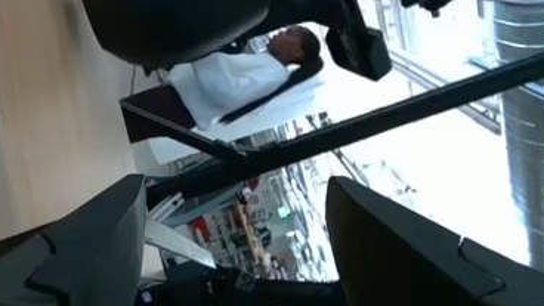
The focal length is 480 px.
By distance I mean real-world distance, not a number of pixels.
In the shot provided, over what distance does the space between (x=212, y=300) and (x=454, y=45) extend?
308.7 cm

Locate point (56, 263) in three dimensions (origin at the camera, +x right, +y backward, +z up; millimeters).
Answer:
(-30, -64, -15)

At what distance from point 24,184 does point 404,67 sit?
12.383 feet

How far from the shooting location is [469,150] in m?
3.62

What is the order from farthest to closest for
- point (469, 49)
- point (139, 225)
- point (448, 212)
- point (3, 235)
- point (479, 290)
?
1. point (448, 212)
2. point (469, 49)
3. point (3, 235)
4. point (139, 225)
5. point (479, 290)

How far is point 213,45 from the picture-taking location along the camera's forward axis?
0.23m

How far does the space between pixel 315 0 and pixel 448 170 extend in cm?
378.1

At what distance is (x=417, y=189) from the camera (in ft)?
14.33

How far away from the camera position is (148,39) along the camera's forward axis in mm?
206

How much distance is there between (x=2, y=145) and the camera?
140 millimetres

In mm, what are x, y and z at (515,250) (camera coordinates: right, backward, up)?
(1465, -3213, -586)

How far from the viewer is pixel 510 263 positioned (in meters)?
0.07

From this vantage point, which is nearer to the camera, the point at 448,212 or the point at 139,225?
the point at 139,225

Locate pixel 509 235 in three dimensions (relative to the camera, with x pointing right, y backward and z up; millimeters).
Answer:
(1494, -3348, -518)

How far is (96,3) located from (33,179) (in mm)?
87

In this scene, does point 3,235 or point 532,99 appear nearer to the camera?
point 3,235

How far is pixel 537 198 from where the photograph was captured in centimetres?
281.9

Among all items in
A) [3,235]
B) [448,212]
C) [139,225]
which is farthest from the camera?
[448,212]

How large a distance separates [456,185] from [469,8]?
131.9 centimetres

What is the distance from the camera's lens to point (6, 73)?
0.16m

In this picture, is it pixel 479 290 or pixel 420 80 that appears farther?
pixel 420 80

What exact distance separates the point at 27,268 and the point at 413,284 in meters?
0.06

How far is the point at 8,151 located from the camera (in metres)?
0.14
